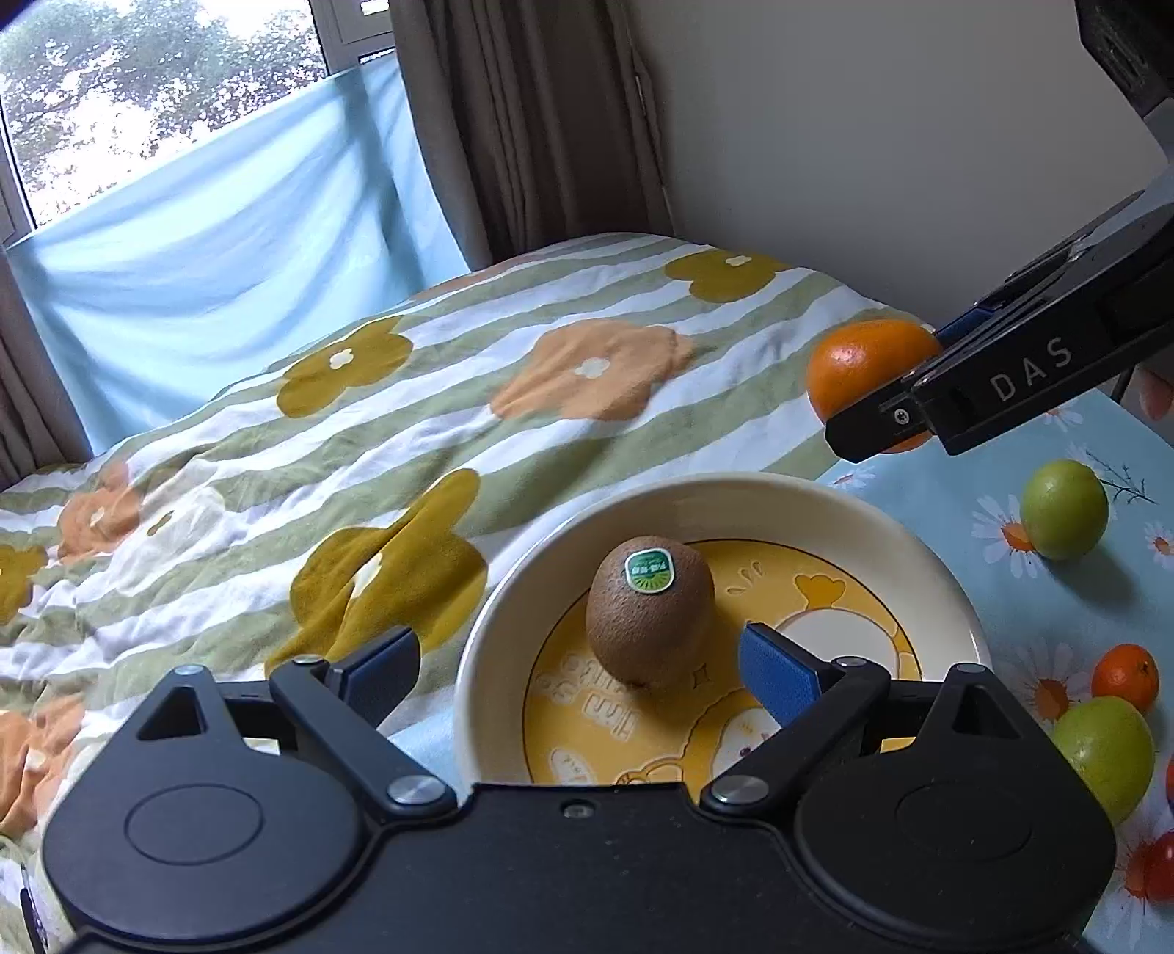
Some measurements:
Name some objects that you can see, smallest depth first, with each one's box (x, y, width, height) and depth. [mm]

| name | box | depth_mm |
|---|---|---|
| brown kiwi fruit | [586, 536, 129, 152] | 194 |
| yellow and white plate | [455, 474, 533, 323] | 230 |
| striped floral bedding | [0, 234, 880, 716] | 670 |
| brown curtain | [391, 0, 281, 269] | 1074 |
| light blue cloth | [9, 56, 458, 397] | 1086 |

